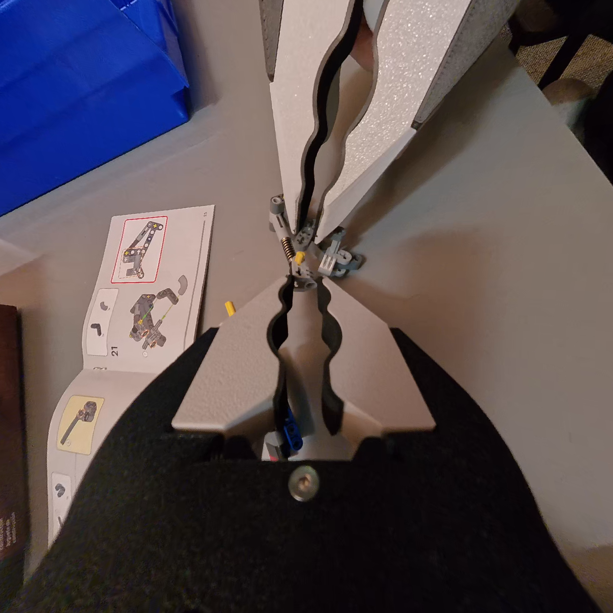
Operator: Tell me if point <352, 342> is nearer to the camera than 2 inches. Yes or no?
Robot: no
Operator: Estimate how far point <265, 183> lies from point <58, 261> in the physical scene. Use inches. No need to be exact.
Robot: 8
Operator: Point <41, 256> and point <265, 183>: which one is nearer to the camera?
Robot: point <265, 183>
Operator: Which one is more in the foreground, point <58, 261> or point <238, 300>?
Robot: point <238, 300>
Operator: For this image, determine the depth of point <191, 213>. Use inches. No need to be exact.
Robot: 8
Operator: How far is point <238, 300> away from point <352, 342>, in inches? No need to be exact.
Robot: 5
